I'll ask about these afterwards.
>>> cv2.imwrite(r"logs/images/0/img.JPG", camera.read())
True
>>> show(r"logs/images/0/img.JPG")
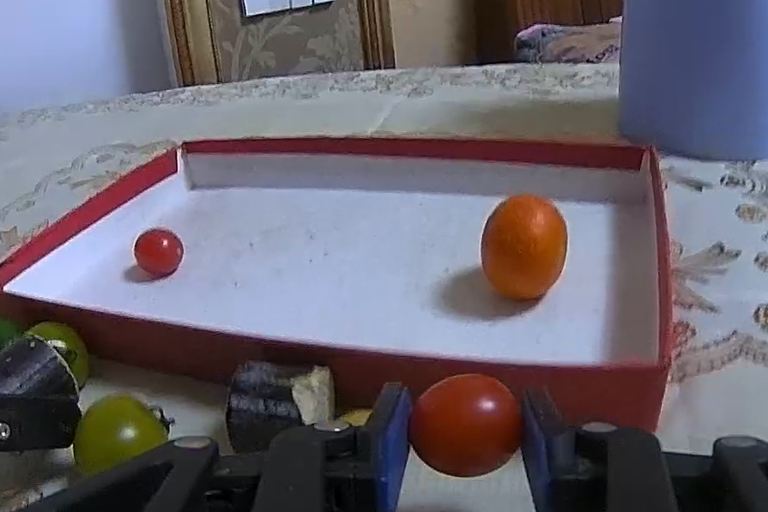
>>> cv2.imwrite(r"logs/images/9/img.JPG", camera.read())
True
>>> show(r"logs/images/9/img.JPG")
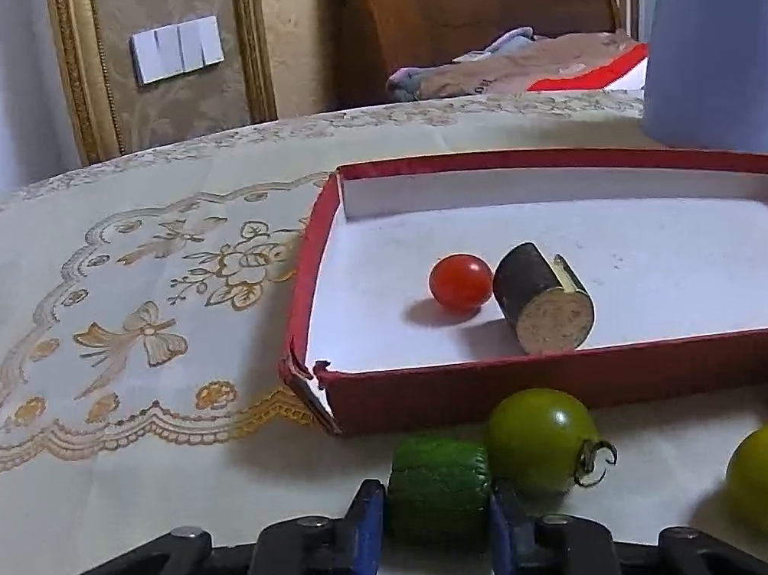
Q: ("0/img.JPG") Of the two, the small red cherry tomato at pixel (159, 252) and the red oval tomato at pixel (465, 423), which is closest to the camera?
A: red oval tomato
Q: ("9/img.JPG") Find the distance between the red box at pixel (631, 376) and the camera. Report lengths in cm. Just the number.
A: 19.1
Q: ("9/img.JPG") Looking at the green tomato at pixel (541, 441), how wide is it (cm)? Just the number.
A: 3.5
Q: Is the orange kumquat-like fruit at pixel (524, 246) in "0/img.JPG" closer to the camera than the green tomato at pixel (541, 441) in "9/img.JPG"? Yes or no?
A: No
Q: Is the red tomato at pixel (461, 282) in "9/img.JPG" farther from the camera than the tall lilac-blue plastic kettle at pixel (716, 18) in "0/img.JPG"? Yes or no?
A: No
